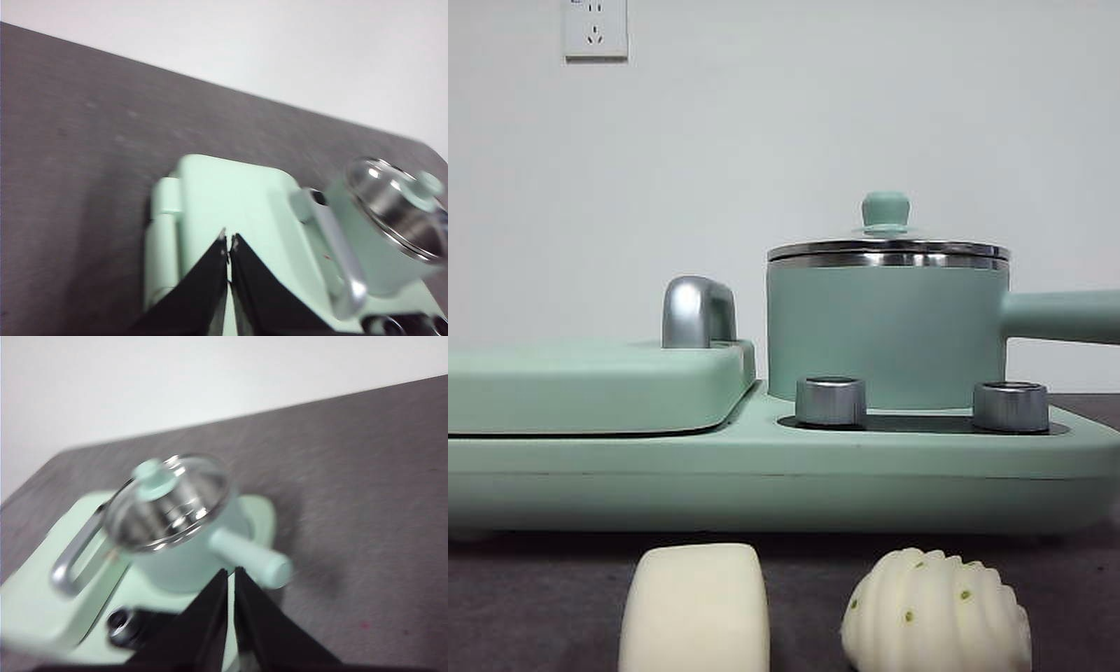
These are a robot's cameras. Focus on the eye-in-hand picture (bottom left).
(1) How far is the steamer at x=183, y=545 from my fingertips?
Solution: 192 millimeters.
